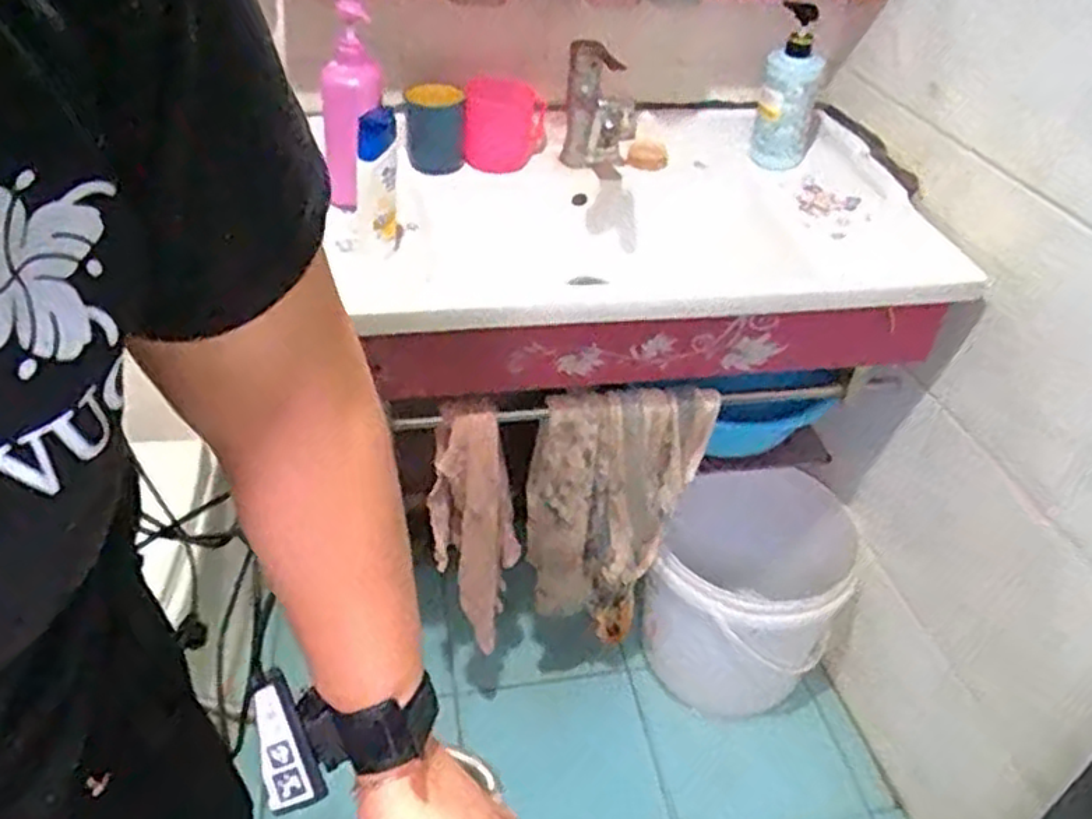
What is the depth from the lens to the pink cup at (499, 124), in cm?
114.9
